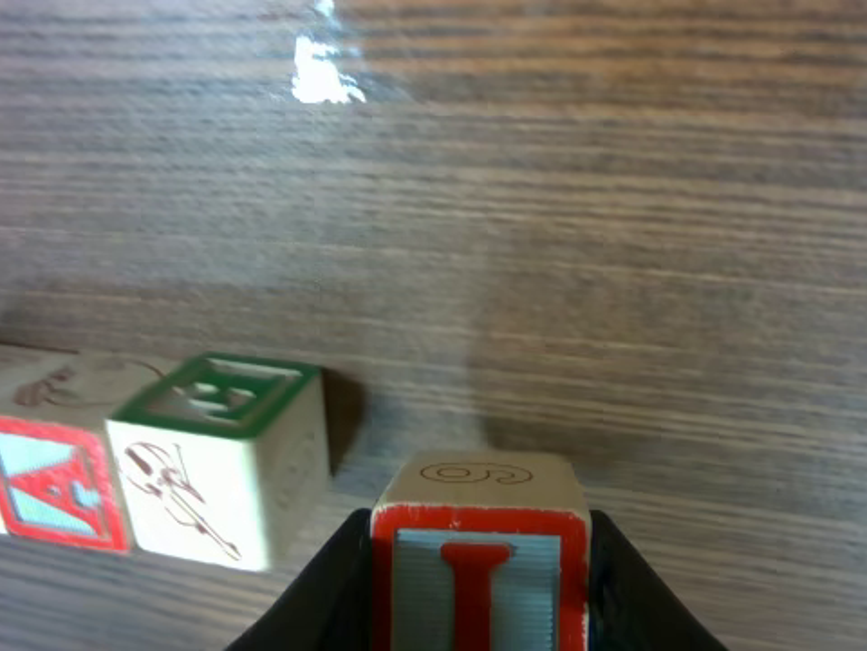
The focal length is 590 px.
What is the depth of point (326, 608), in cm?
6.3
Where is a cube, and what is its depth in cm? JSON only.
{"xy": [221, 433], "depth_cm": 10.0}
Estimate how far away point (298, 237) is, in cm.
11.5
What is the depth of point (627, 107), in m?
0.096
